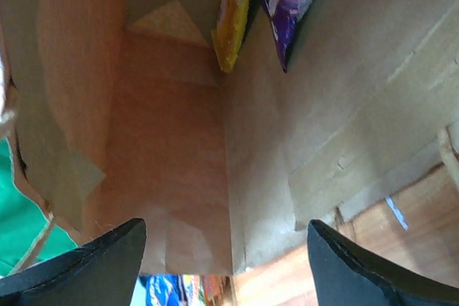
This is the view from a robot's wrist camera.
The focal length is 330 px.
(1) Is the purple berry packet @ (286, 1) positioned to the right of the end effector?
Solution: yes
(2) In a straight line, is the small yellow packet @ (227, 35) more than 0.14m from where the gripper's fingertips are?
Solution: yes
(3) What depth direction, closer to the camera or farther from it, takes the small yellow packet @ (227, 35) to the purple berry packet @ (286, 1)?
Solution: closer
